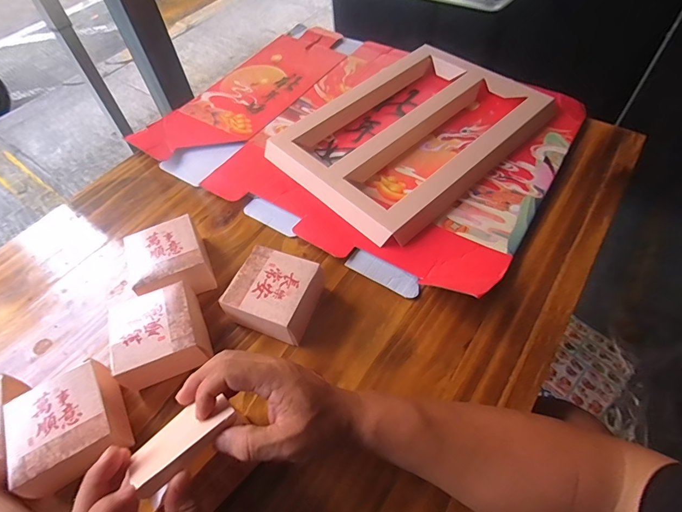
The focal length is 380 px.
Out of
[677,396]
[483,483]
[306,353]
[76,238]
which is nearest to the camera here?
[483,483]

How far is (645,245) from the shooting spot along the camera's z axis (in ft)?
4.974

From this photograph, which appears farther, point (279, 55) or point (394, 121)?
point (279, 55)

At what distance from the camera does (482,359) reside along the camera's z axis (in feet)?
1.386

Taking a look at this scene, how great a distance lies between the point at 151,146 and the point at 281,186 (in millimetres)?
260

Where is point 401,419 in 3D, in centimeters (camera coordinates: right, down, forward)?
(5.0, 13.5, 31.8)

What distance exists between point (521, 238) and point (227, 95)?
0.585 m

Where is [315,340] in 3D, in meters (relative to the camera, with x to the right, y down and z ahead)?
(-0.030, 0.099, 0.448)

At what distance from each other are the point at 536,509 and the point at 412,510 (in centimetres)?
10.7

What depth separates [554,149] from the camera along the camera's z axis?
59.8 centimetres

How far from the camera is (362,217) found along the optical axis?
20.44 inches

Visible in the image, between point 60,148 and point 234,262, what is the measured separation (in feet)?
6.955

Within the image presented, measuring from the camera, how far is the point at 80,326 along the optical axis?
47.5 centimetres

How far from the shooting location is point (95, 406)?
0.365m

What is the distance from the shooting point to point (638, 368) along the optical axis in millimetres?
1109

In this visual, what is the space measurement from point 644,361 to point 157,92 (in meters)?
1.559

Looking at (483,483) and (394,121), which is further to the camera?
(394,121)

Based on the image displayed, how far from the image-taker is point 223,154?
2.085 ft

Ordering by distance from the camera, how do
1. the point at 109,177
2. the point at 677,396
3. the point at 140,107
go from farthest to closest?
the point at 140,107, the point at 677,396, the point at 109,177

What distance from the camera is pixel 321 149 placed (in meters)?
0.630

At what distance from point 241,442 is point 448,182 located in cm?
43.8

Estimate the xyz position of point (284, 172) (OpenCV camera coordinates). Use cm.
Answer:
(-8.9, -13.0, 59.5)
